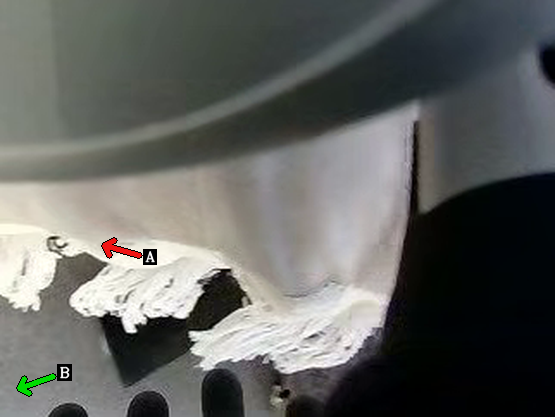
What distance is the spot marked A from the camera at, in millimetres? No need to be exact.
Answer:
201
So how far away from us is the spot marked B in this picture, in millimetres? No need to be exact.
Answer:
395
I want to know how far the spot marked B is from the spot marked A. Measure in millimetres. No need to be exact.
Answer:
275
